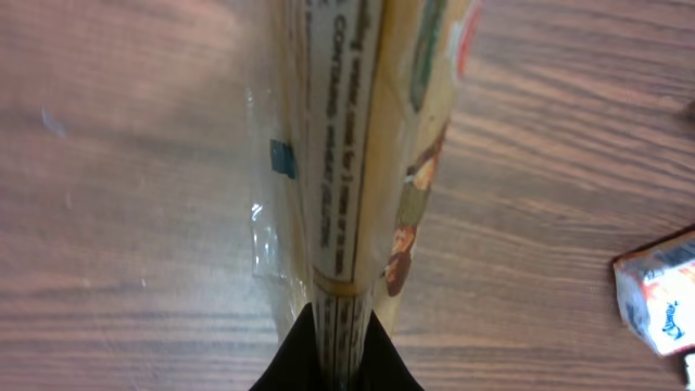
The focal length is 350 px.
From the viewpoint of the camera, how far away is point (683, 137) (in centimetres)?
18.9

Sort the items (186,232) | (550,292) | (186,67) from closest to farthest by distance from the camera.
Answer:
(186,67)
(186,232)
(550,292)

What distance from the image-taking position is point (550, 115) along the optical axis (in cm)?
18.3

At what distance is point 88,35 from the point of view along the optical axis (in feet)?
0.534

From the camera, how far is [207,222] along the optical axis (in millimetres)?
194

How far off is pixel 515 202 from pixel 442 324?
0.287ft

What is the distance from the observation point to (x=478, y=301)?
0.709 feet

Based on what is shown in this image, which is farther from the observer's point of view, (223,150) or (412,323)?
(412,323)

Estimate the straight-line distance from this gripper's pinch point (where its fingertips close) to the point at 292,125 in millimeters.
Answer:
112

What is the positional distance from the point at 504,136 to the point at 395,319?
12.5 centimetres

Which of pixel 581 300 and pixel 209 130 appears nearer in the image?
pixel 209 130

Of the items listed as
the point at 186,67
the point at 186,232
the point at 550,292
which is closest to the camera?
the point at 186,67

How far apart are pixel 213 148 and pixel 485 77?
143 millimetres

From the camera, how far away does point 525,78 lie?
17.7 centimetres

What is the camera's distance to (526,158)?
0.189m

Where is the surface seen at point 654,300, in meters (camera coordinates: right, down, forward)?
(0.171, 0.059, 0.193)

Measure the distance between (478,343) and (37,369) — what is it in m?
0.280

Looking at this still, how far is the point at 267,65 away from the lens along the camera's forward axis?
0.170m

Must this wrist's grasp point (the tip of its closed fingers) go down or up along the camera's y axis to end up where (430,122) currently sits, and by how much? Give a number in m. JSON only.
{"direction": "up", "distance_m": 0.072}

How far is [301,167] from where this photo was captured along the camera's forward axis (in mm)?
185

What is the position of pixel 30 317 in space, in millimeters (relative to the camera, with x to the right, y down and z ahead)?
(-187, 74, 208)

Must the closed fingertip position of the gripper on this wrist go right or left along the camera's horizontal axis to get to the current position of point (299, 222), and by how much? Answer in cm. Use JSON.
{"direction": "left", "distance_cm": 2.5}

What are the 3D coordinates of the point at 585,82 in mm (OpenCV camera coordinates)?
(123, -57, 178)

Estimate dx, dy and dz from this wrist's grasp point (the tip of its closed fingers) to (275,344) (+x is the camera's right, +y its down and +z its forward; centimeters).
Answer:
(-4.3, 6.0, 12.6)

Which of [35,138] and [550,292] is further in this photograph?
[550,292]

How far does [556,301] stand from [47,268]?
304mm

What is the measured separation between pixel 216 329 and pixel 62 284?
0.300 feet
